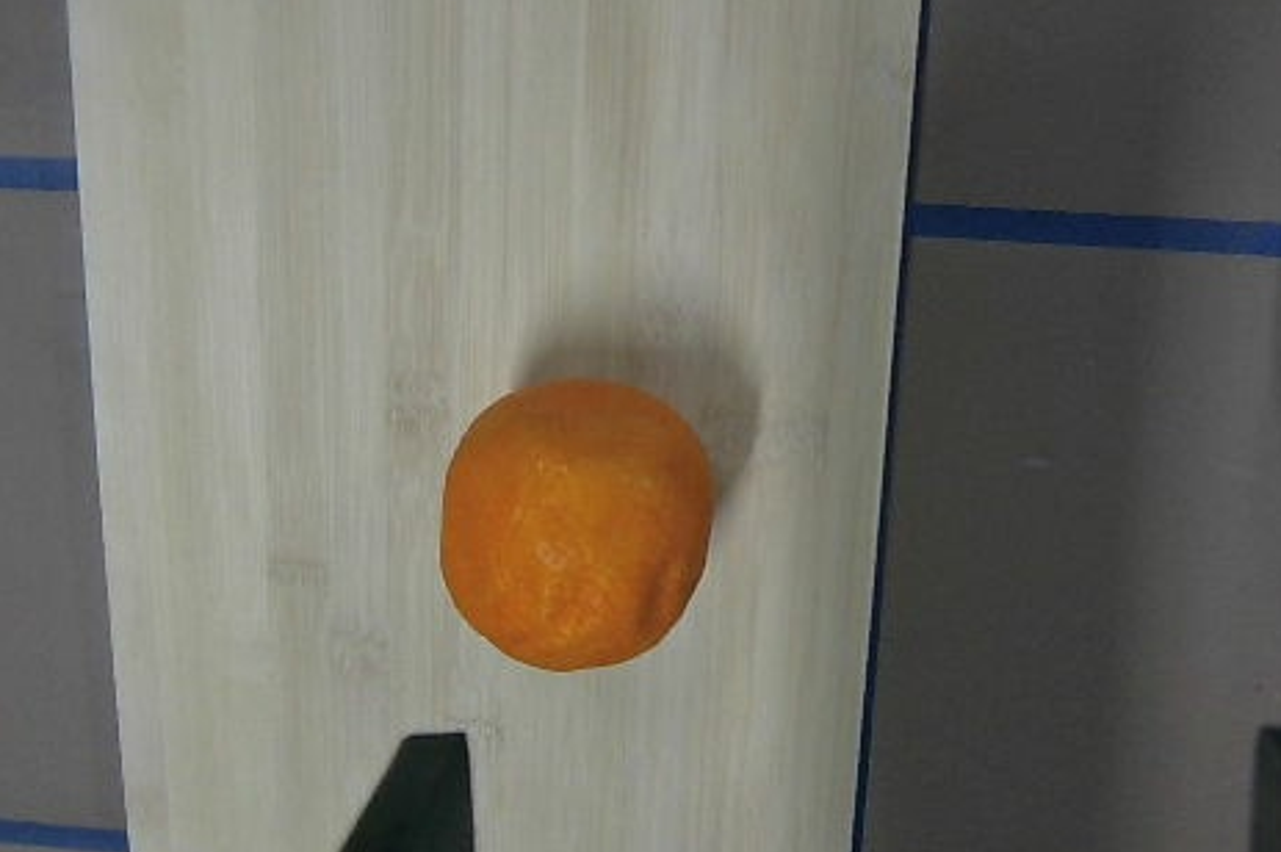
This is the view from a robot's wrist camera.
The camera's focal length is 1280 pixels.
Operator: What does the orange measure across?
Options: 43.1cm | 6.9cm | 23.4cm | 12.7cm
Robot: 6.9cm
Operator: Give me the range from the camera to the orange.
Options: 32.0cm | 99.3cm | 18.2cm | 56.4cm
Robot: 32.0cm
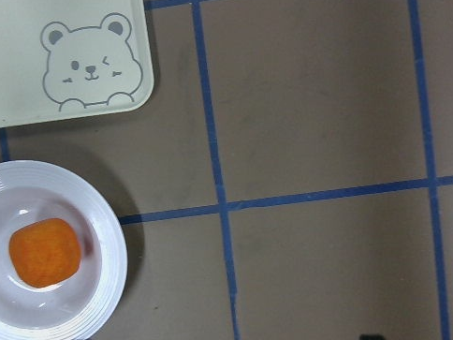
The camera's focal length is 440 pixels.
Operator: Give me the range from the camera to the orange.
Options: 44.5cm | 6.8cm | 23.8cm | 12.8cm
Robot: 44.5cm
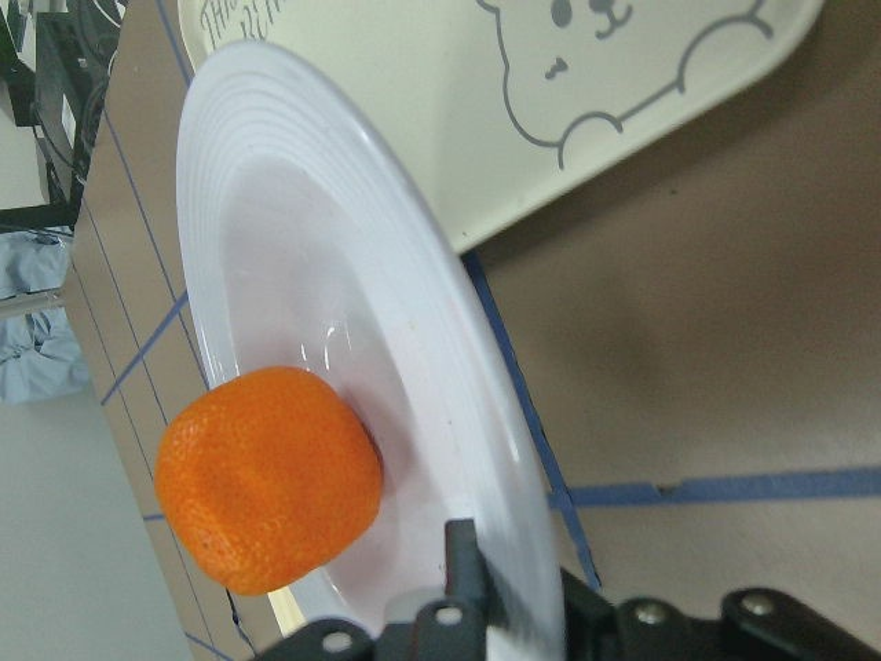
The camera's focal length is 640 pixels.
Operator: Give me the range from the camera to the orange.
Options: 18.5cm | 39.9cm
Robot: 18.5cm
